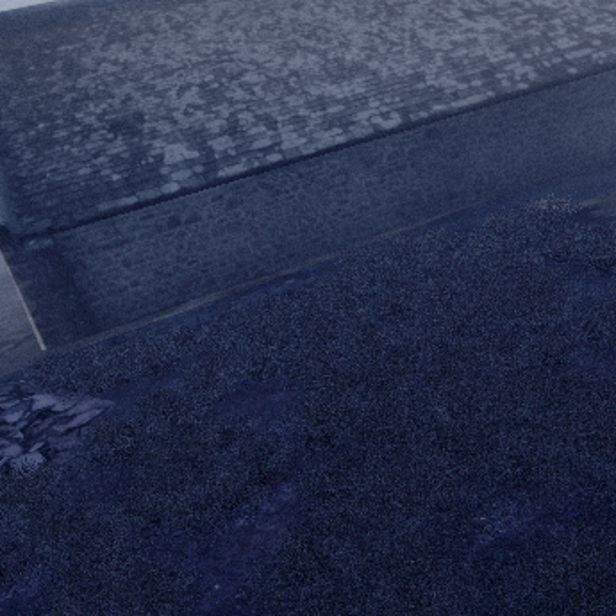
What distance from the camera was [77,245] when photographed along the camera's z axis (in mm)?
15270

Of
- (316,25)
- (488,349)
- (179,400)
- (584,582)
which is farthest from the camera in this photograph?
(316,25)

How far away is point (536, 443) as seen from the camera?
5.06m

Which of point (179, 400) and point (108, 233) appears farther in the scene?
point (108, 233)

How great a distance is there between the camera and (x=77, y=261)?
15.3 m

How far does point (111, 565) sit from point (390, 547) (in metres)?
2.54

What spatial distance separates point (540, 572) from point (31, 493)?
5.58m

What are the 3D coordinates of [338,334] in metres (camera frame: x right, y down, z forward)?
(0.49, 0.49, 9.46)

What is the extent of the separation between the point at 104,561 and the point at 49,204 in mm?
12437

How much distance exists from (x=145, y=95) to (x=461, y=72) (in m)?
9.84

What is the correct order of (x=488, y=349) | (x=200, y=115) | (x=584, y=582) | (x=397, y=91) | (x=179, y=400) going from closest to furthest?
(x=584, y=582), (x=488, y=349), (x=179, y=400), (x=200, y=115), (x=397, y=91)

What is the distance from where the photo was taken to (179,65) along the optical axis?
18668 mm

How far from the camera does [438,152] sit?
18673mm

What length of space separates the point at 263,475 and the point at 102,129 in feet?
44.9

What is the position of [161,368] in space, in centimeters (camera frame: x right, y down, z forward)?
(-277, 120, 1071)

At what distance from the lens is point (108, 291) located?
15.7 m

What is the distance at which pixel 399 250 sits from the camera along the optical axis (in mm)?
13371

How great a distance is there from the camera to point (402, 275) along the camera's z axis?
1200 centimetres

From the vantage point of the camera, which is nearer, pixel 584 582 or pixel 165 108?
pixel 584 582

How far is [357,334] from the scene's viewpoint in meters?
8.94

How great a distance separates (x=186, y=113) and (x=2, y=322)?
34.6ft

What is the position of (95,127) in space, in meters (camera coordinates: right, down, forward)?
(-5.99, -4.92, 16.92)

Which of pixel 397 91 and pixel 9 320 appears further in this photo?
pixel 9 320
